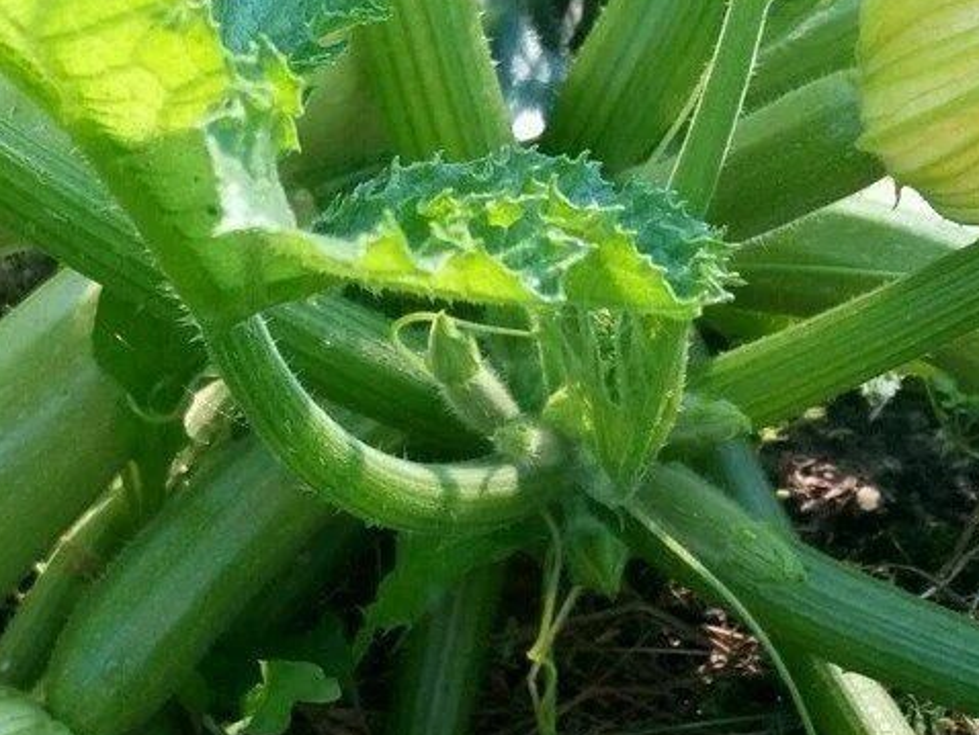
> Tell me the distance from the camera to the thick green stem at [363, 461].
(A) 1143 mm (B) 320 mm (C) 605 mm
(C) 605 mm
